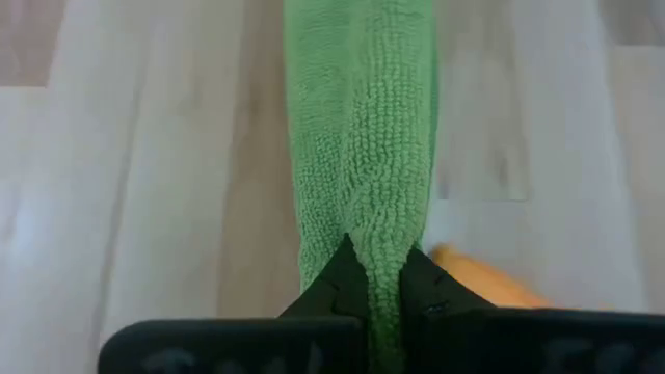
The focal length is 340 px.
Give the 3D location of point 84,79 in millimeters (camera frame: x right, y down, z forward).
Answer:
(-115, -51, 154)

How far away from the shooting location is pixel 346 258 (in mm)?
84

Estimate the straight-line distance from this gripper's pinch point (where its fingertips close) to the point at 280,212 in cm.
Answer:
4.7

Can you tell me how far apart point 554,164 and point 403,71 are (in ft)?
0.293

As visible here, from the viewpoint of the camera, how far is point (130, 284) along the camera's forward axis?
0.135m

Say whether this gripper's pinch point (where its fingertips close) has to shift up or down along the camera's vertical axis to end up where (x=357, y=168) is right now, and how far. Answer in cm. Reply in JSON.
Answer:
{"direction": "up", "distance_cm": 2.5}

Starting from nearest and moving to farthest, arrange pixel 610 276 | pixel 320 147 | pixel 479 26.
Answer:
pixel 320 147 → pixel 610 276 → pixel 479 26

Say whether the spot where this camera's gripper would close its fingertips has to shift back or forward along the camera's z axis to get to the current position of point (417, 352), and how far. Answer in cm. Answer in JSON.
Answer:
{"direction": "back", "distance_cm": 4.7}

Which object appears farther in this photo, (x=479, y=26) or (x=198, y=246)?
(x=479, y=26)

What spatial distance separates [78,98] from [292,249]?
0.121 m

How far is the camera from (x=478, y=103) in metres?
0.153

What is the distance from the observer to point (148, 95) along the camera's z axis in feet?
0.501

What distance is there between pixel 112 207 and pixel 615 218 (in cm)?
21.4

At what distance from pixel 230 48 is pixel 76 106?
0.074 meters

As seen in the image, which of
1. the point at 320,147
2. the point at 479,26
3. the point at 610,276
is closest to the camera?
the point at 320,147

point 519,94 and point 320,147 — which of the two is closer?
point 320,147

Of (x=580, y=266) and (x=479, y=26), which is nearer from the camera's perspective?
(x=580, y=266)

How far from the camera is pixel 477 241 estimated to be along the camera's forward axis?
0.459 ft

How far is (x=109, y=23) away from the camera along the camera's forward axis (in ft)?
0.528

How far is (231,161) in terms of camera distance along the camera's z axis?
0.146m

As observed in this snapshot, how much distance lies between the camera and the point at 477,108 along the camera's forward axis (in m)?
0.153

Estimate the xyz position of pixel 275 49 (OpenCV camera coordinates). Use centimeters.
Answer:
(-2.7, -6.6, 15.8)

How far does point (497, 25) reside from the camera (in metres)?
0.162

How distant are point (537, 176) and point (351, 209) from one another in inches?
3.75

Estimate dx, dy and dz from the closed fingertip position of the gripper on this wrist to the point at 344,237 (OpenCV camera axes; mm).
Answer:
(-7, -4, -9)

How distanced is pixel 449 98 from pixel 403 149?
0.067m

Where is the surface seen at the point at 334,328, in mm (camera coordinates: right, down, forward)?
(0, 14, 35)
